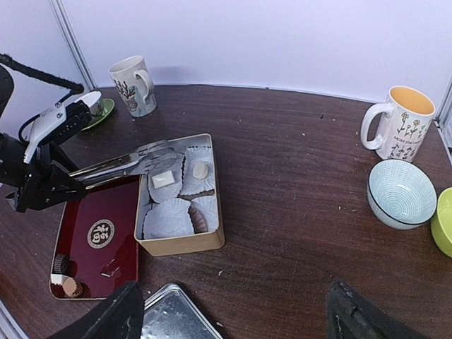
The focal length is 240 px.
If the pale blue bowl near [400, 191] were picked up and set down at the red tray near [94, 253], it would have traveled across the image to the left.
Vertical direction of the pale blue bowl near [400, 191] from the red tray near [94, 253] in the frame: up
